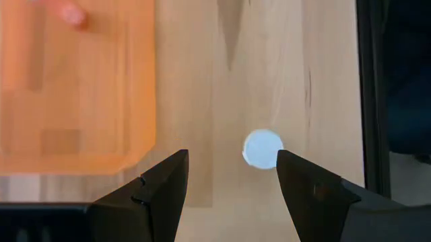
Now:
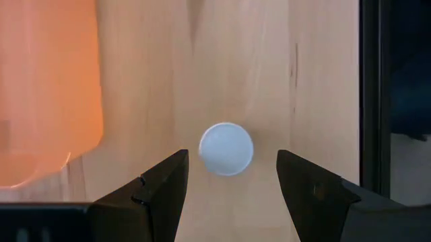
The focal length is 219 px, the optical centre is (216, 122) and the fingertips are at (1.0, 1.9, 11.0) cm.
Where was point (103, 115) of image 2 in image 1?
[156, 125]
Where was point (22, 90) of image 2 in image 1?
[93, 106]
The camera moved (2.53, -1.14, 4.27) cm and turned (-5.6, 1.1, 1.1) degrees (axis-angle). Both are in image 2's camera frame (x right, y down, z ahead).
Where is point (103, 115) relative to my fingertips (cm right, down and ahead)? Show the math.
In image 1: (156, 125)
Lens distortion: small
Corrected for the turn = (156, 125) rotated by (5.6, -1.1, -1.1) degrees = (151, 105)
Disparity in x = 151 - 103 = 48 px
Pixels from centre = 151 - 216 = -65 px
Depth = (focal length · move right - pixels from centre · move ahead) / disparity = (219 · 2.53 - (-65) · 4.27) / 48 = (554.07 - (-277.55)) / 48 = 831.62 / 48 = 17.3 cm
Right of the camera ≈ -9.1 cm
Down from the camera ≈ -0.5 cm
Offset = (right, down, depth) - fingertips = (-9.1, -0.5, 17.3) - (1.0, 1.9, 11.0) = (-10.1, -2.4, 6.3) cm
Is that point where the fingertips would close? no
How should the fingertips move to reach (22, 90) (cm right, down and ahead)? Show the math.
In image 1: (93, 106)
Lens distortion: small
Corrected for the turn = (93, 106) rotated by (5.6, -1.1, -1.1) degrees = (85, 86)
Disparity in x = 85 - 22 = 63 px
Pixels from centre = 85 - 216 = -131 px
Depth = (focal length · move right - pixels from centre · move ahead) / disparity = (219 · 2.53 - (-131) · 4.27) / 63 = (554.07 - (-559.37)) / 63 = 1113.44 / 63 = 17.7 cm
Right of the camera ≈ -16.0 cm
Down from the camera ≈ -2.6 cm
Offset = (right, down, depth) - fingertips = (-16.0, -2.6, 17.7) - (1.0, 1.9, 11.0) = (-17.0, -4.5, 6.7) cm
Is that point where the fingertips would close? no
